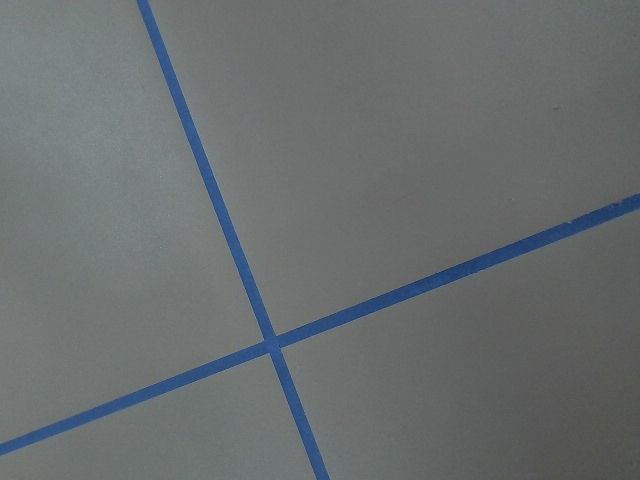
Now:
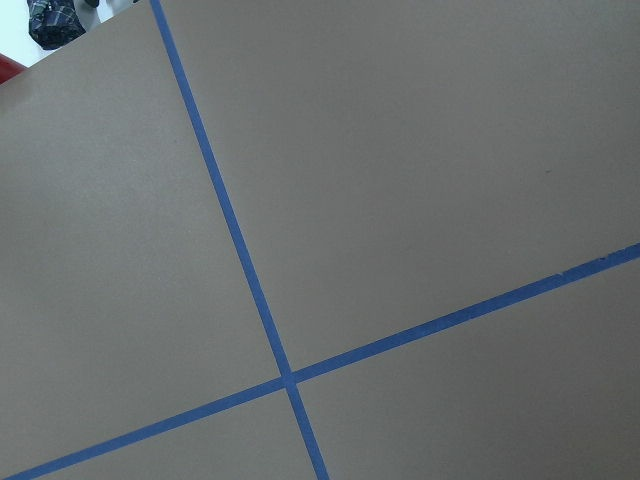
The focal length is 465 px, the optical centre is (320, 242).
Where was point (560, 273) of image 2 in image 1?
[568, 221]
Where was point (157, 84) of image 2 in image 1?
[121, 22]
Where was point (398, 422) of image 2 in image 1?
[391, 387]
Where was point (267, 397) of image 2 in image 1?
[250, 363]
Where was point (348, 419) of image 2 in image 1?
[337, 385]
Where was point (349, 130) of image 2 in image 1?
[335, 68]
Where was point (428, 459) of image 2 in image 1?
[424, 425]
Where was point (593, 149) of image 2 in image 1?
[606, 83]
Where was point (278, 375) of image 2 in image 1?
[261, 339]
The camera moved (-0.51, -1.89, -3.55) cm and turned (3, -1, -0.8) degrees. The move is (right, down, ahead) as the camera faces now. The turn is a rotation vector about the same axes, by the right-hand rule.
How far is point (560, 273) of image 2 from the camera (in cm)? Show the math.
In image 1: (568, 221)
Lens distortion: small
Corrected for the turn = (568, 221) rotated by (-3, 1, 0.8) degrees = (578, 249)
Parallax in y = 249 - 273 = -24 px
Pixels from centre = 249 - 242 = 7 px
Depth = (focal length * move down - pixels from centre * move ahead) / parallax = (465 * (-1.89) - 7 * (-3.55)) / (-24) = (-878.85 - (-24.85)) / (-24) = -854 / (-24) = 35.6 cm
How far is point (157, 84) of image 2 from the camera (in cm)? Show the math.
In image 1: (121, 22)
Lens distortion: small
Corrected for the turn = (121, 22) rotated by (-3, 1, 0.8) degrees = (138, 50)
Parallax in y = 50 - 84 = -34 px
Pixels from centre = 50 - 242 = -192 px
Depth = (focal length * move down - pixels from centre * move ahead) / parallax = (465 * (-1.89) - (-192) * (-3.55)) / (-34) = (-878.85 - 681.6) / (-34) = -1560.45 / (-34) = 45.9 cm
